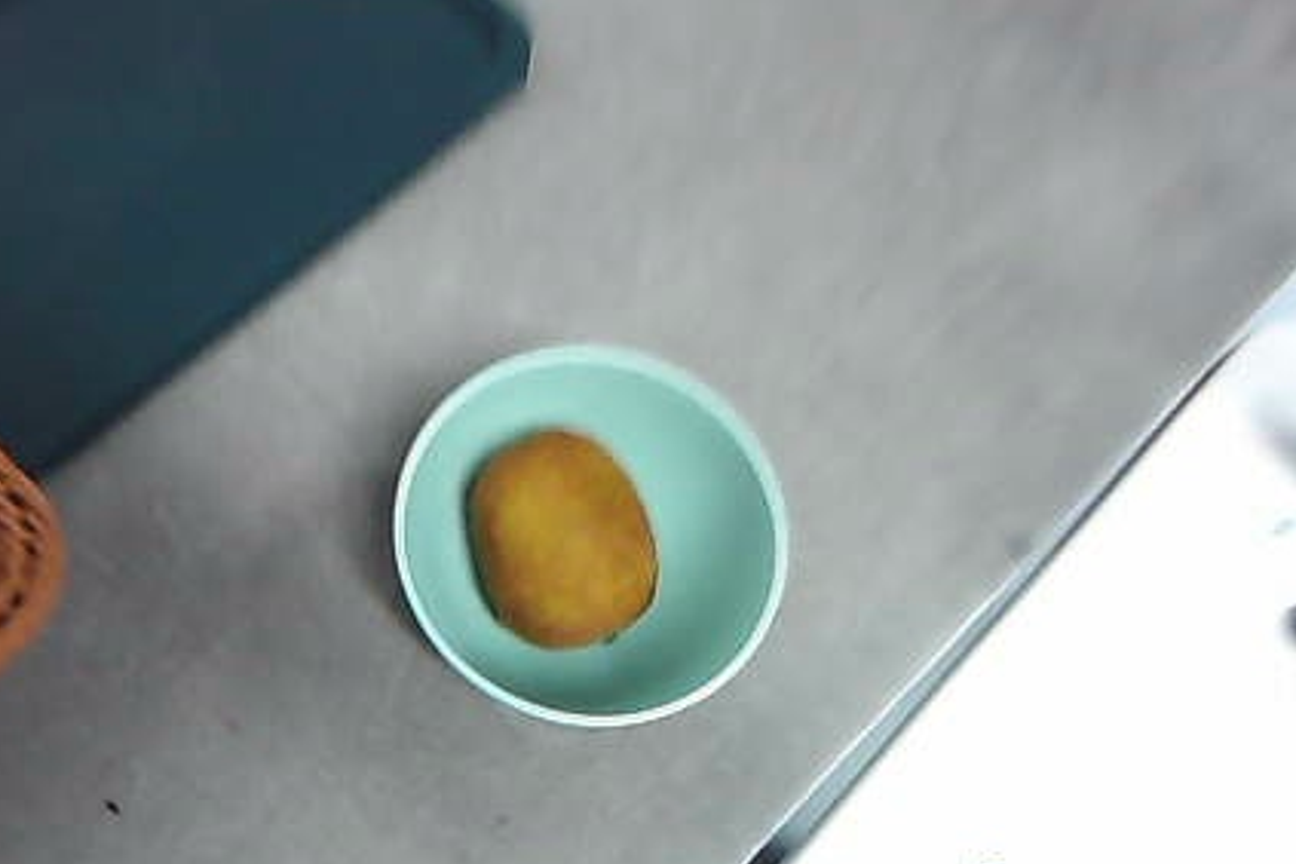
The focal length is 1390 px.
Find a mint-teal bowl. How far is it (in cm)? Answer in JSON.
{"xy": [693, 458], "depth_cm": 45.2}
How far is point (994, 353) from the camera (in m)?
0.519
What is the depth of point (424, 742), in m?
0.452
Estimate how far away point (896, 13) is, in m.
0.561
